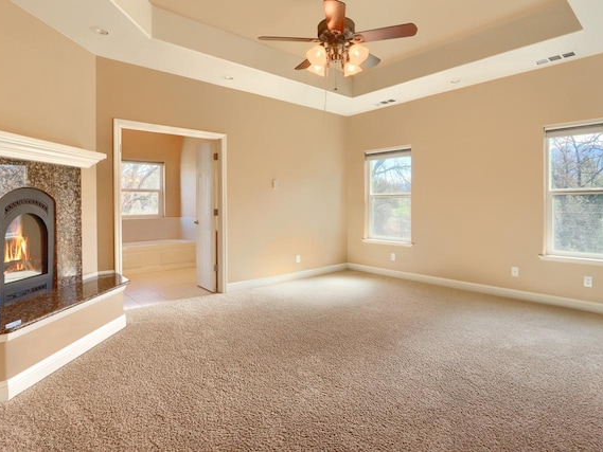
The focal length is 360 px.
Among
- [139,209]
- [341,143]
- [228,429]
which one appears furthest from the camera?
[139,209]

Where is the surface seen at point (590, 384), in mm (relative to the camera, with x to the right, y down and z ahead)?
(1911, 1050, 2306)

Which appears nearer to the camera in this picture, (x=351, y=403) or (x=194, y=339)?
(x=351, y=403)

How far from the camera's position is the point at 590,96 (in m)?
3.72

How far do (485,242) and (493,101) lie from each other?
182cm

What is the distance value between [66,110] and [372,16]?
3.03m

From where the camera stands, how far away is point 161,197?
7735mm

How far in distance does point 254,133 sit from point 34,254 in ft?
9.83

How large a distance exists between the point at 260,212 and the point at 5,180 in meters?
2.94

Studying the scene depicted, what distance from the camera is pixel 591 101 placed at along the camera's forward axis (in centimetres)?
372

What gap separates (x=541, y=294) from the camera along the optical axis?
4.18 m

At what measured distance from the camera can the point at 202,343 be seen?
3091 mm

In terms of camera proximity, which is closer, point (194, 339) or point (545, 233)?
point (194, 339)

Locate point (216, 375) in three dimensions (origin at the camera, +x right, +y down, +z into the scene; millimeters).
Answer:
(-594, 1050, 2514)

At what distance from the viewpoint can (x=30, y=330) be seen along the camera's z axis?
2.38 metres

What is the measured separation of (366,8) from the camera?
338 cm

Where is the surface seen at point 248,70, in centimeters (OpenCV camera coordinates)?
(-62, -182, 418)

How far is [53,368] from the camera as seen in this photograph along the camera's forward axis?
259cm

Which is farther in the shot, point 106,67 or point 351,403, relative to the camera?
point 106,67

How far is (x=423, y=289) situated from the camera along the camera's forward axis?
4.88 metres

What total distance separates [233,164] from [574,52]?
13.3 ft

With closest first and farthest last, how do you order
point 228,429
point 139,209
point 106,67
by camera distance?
point 228,429, point 106,67, point 139,209

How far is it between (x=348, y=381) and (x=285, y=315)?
4.93 ft
